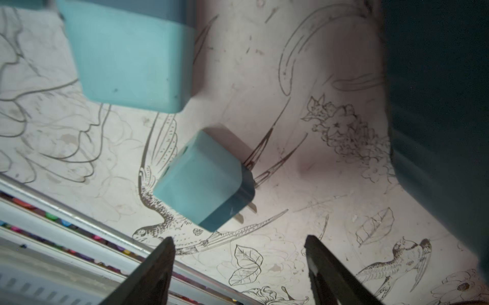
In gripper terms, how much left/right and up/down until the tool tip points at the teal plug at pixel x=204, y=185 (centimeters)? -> 2.0 to the left, 3.2 up
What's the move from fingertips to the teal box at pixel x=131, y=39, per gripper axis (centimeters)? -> 3.8 to the left, 9.3 up, 0.5 forward
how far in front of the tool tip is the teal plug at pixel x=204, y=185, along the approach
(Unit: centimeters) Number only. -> 1.0
